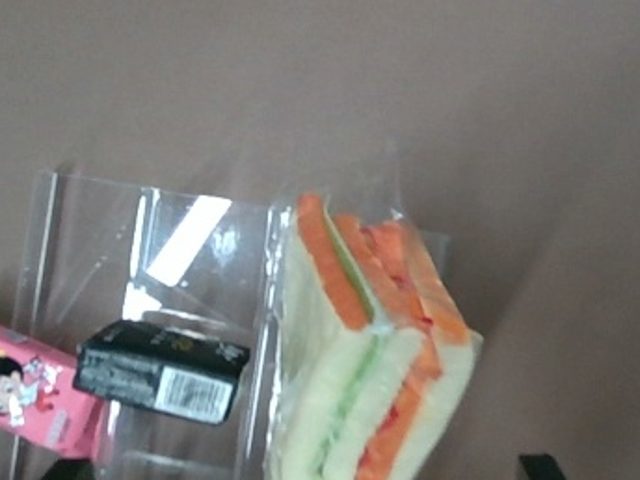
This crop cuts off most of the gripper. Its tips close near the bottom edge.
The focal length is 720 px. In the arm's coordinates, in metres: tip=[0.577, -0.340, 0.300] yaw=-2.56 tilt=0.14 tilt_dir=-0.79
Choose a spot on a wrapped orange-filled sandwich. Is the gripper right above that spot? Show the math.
Wrapped orange-filled sandwich: at (365, 391)
Going straight down, the gripper lands at: (335, 388)
Offset right in the picture ≈ 0.010 m
Offset up in the picture ≈ -0.002 m
Picture right, in the arm's axes = (cos(yaw), sin(yaw)) = (cos(-2.56), sin(-2.56)) = (-0.836, -0.549)
Picture up, in the arm's axes = (-sin(yaw), cos(yaw)) = (0.549, -0.836)
Move = offset right × picture right + offset up × picture up = 0.010 × (-0.836, -0.549) + (-0.002) × (0.549, -0.836) = (-0.009, -0.004) m
Target = tip + move = (0.577, -0.340) + (-0.009, -0.004) = (0.568, -0.344) m
Distance to move = √((-0.009)² + (-0.004)²) = 0.010 m
Lined up (within 0.02 m)? 0.010 < 0.02, so yes
